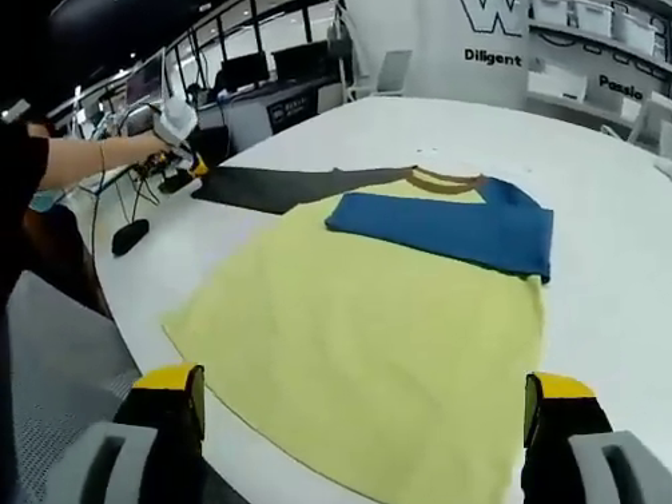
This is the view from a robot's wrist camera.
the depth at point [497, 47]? Point [497, 47] lies at roughly 166.9 cm from the camera.
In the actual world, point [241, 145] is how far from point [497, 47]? The Euclidean distance from point [241, 145] to point [497, 47] measures 247.2 cm.
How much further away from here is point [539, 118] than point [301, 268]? The depth offset of point [539, 118] relative to point [301, 268] is 38.2 cm.
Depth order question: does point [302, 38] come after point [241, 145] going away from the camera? yes
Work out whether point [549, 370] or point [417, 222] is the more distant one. Of point [549, 370] and point [417, 222], the one sitting further away is point [417, 222].
